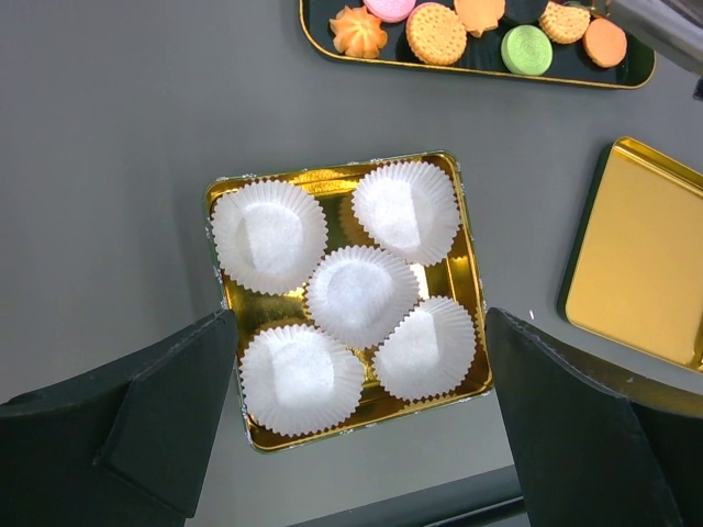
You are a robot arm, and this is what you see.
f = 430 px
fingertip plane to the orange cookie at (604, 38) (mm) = 316
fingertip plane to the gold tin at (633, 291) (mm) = 149
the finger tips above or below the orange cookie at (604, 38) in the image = below
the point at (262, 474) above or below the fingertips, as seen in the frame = below
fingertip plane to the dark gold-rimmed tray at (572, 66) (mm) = 296
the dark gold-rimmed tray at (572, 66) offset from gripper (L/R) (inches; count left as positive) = -7.4
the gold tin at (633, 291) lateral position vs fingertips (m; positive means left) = -0.247
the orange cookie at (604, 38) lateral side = right
